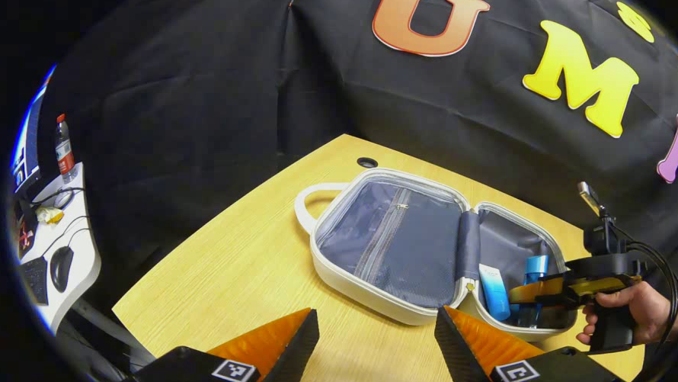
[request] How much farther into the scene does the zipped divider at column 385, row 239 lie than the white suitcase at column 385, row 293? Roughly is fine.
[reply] 8 centimetres
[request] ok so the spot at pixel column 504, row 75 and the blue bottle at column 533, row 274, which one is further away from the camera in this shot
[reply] The spot at pixel column 504, row 75
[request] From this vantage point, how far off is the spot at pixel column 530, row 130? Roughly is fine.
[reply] 45 centimetres
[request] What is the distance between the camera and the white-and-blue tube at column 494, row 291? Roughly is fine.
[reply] 27 centimetres
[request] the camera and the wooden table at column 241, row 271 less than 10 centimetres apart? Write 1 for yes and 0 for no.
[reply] 0
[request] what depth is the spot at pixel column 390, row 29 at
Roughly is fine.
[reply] 49 centimetres
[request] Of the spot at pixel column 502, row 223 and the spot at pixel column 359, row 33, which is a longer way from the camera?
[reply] The spot at pixel column 359, row 33
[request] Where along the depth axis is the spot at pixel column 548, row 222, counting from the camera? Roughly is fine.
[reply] 49 centimetres
